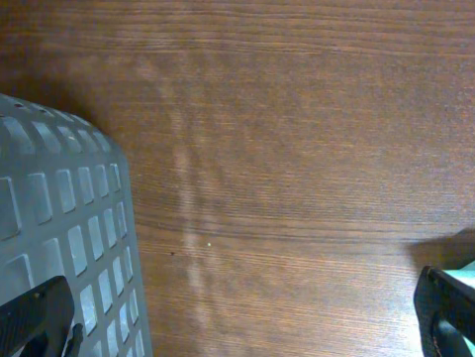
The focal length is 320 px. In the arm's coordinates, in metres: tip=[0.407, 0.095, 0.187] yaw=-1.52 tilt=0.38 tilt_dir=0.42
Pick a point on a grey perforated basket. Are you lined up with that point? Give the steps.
Grey perforated basket: at (28, 218)
Spot straight below the gripper: (266, 194)
Offset right in the image ≈ -0.104 m
Offset up in the image ≈ 0.009 m (measured in the arm's xy plane; from this camera angle, the point appears below the landing spot)
Image right, in the arm's axes = (cos(yaw), sin(yaw)) = (cos(-1.52), sin(-1.52)) = (0.051, -0.999)
Image up, in the arm's axes = (-sin(yaw), cos(yaw)) = (0.999, 0.051)
Move = offset right × image right + offset up × image up = -0.104 × (0.051, -0.999) + 0.009 × (0.999, 0.051) = (0.004, 0.104) m
Target = tip + move = (0.407, 0.095) + (0.004, 0.104) = (0.411, 0.199) m
Distance to move = √(0.004² + 0.104²) = 0.104 m
Lined up (within 0.02 m)? 0.104 ≥ 0.02, so no
